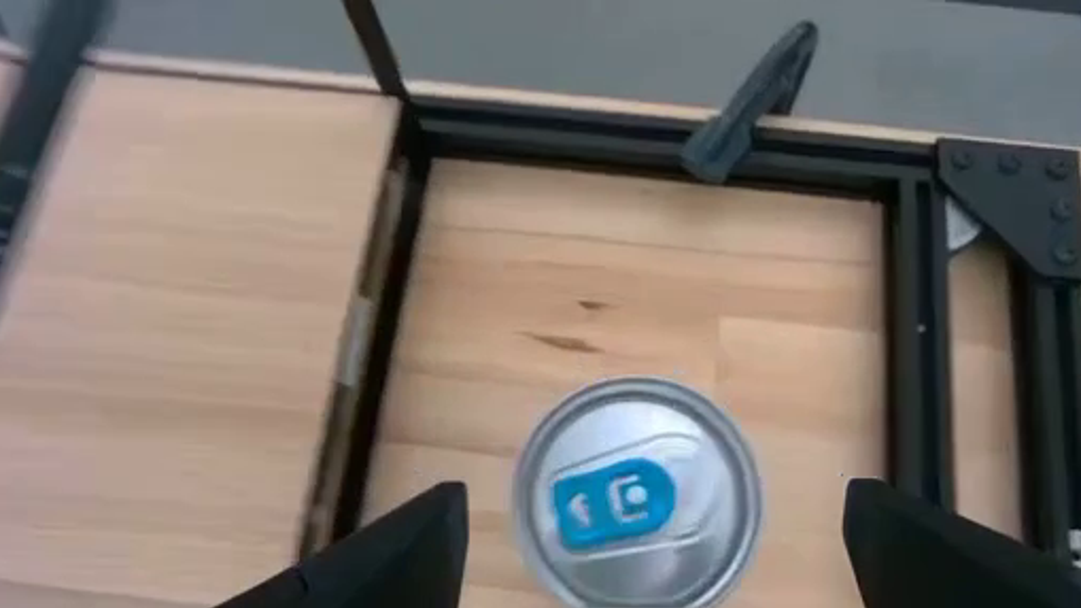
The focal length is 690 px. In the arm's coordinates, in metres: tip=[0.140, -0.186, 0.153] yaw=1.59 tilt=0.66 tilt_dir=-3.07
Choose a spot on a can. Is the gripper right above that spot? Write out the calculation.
Can: pixel (636, 490)
Where the gripper would land: (657, 525)
Error right in the picture ≈ -0.005 m
Error up in the picture ≈ 0.007 m
Picture right, in the arm's axes = (cos(yaw), sin(yaw)) = (cos(1.59), sin(1.59)) = (-0.019, 1.000)
Picture up, in the arm's axes = (-sin(yaw), cos(yaw)) = (-1.000, -0.019)
Move = error right × picture right + error up × picture up = -0.005 × (-0.019, 1.000) + 0.007 × (-1.000, -0.019) = (-0.007, -0.005) m
New position = tip + move = (0.140, -0.186) + (-0.007, -0.005) = (0.133, -0.191) m
Distance to move = √((-0.007)² + (-0.005)²) = 0.009 m
Lined up (within 0.02 m)? 0.009 < 0.02, so yes
